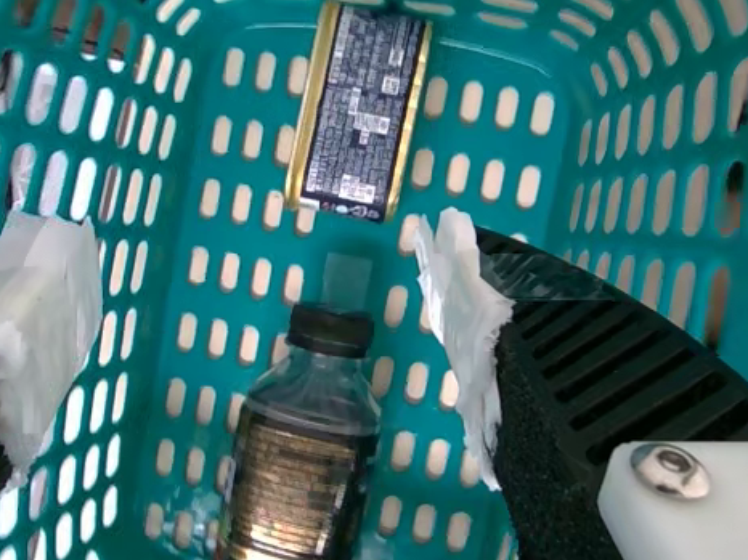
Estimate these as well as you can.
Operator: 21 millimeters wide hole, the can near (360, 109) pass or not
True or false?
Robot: False
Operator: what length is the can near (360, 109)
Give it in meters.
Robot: Roughly 0.093 meters at its longest.
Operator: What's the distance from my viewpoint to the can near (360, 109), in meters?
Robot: Maybe 0.279 meters.
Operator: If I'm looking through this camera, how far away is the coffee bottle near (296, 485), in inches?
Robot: Roughly 10.3 inches from the viewpoint.
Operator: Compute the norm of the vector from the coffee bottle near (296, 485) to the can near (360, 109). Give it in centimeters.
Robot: 16.4 centimeters
